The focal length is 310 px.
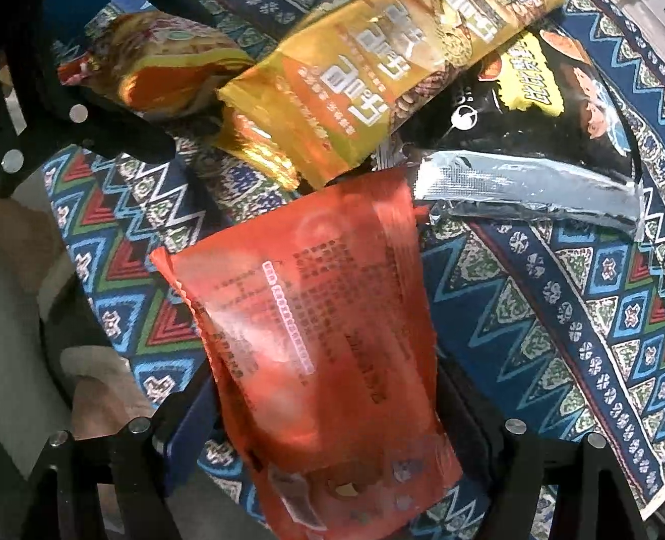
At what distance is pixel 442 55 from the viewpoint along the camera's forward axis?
7.9 centimetres

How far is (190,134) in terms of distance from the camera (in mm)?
128

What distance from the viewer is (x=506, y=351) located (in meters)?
0.128

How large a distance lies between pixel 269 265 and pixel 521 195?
0.323 ft

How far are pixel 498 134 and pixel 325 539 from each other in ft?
0.553

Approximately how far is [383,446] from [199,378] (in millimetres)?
64

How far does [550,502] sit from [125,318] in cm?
26.1

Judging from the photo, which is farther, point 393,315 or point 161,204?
point 161,204

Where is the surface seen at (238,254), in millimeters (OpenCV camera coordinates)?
(-29, -5, 92)

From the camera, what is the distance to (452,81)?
9.7 cm

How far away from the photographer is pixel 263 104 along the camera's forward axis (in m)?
0.077

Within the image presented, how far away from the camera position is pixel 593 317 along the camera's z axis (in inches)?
4.85

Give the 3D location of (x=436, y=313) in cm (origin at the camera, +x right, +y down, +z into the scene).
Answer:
(4.6, 1.9, 13.0)

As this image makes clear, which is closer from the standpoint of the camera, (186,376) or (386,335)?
(386,335)

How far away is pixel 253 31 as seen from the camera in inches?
5.23

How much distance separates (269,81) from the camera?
0.242 feet

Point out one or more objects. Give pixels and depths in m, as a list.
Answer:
- red translucent snack bag [322,360]: 0.089 m
- black snack bag [544,124]: 0.090 m

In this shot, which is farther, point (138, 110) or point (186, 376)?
point (186, 376)
